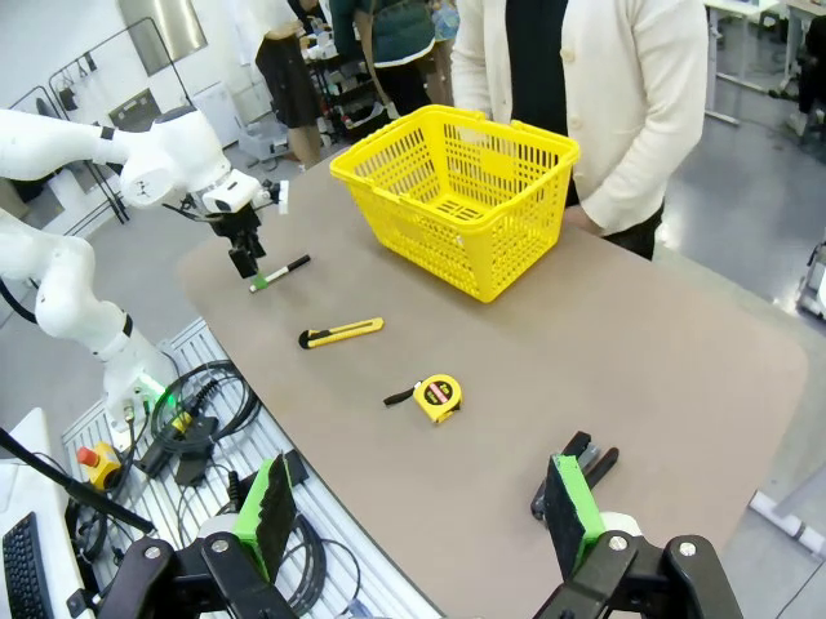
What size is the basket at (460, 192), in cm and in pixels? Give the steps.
True span ≈ 39.2 cm
Edges: (337, 157), (559, 231)
Span in pixels = √((559 − 337)² + (231 − 157)²) = 234 px
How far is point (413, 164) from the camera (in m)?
0.866
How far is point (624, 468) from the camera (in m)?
0.502
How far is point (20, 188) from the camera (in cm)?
276.0
